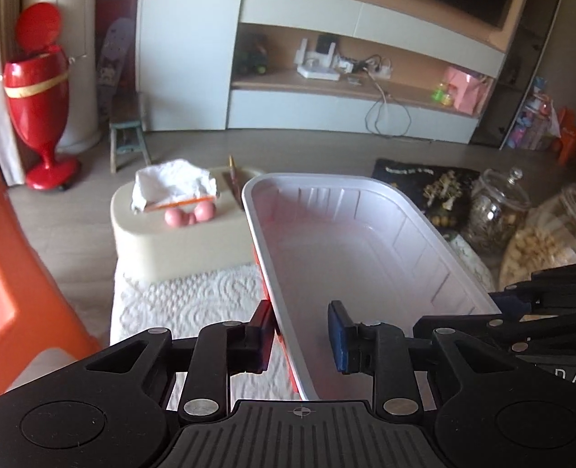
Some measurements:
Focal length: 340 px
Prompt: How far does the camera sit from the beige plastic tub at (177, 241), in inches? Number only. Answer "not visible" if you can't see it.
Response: 16.3

